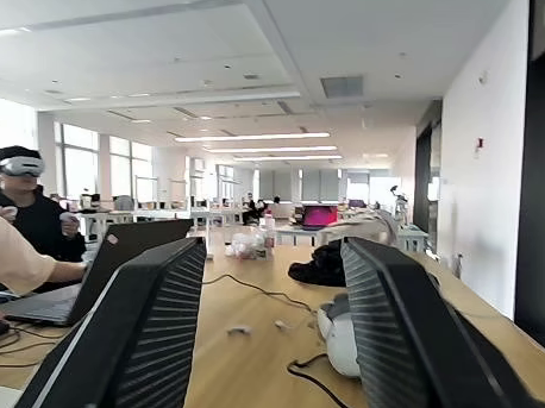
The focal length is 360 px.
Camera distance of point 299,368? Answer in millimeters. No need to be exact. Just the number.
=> 540
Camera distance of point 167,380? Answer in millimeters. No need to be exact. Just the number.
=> 69
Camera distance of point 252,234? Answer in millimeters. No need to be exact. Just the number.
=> 1528
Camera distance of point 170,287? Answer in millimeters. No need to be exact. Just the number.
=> 72
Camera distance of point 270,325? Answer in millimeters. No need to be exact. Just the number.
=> 721
